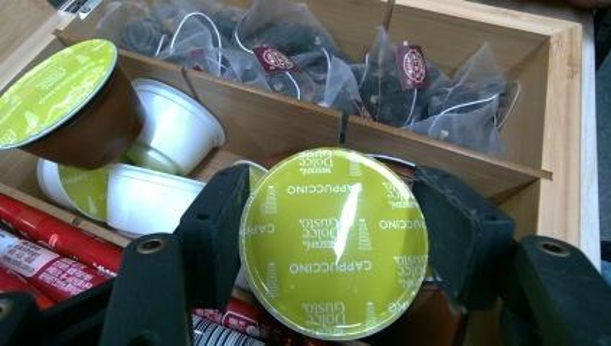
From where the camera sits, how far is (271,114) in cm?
13.1

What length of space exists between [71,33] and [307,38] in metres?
0.11

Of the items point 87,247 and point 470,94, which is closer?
point 87,247

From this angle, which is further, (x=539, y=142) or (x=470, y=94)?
(x=470, y=94)

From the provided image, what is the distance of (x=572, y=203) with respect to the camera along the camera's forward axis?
97mm

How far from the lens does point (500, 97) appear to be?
0.477ft

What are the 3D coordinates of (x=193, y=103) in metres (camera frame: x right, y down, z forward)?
(-0.051, -0.032, 0.144)

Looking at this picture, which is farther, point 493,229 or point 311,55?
point 311,55

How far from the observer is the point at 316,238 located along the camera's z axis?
76 mm

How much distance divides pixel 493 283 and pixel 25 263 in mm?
135

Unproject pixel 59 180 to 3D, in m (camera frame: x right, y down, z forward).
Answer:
(-0.101, 0.004, 0.128)

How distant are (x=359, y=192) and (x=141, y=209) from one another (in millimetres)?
91

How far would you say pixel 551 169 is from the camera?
0.10 m

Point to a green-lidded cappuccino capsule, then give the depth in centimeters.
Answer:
(335,244), 7.6 centimeters

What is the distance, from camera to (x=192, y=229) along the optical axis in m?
0.07

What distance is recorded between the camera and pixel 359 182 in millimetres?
82

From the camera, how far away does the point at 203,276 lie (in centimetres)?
6.9
